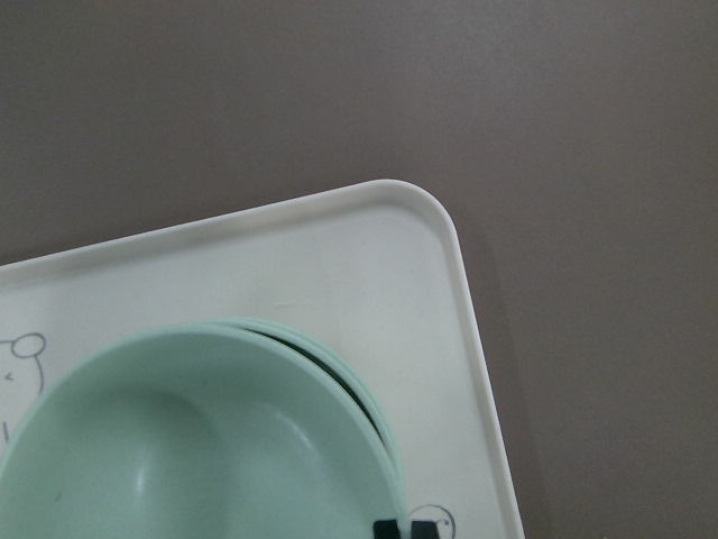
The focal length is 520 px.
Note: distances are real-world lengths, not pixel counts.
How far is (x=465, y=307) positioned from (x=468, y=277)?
0.049ft

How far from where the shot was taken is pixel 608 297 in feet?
0.81

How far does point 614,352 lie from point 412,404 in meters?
0.10

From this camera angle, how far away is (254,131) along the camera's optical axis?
0.27 metres

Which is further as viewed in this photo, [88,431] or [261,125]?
[261,125]

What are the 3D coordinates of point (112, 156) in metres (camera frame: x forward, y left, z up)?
(0.271, 0.130, 0.058)

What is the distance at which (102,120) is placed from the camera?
27.3 cm

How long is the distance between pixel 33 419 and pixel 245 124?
16.3 centimetres

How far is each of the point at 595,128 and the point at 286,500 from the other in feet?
0.73

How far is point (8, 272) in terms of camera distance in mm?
270

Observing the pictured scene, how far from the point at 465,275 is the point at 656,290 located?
90 mm

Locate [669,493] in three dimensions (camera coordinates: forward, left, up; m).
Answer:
(0.241, -0.144, -0.105)

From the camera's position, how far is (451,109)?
0.26 metres

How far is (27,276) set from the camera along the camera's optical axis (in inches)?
10.64

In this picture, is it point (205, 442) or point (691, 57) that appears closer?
point (205, 442)

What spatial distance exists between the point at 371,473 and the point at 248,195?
0.14m

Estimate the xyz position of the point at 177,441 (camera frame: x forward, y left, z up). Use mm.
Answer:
(222, 78, -75)

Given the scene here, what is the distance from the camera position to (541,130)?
25.3 cm

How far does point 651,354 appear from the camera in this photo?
24.5cm

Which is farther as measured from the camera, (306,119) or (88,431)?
(306,119)

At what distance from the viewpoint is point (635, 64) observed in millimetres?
251
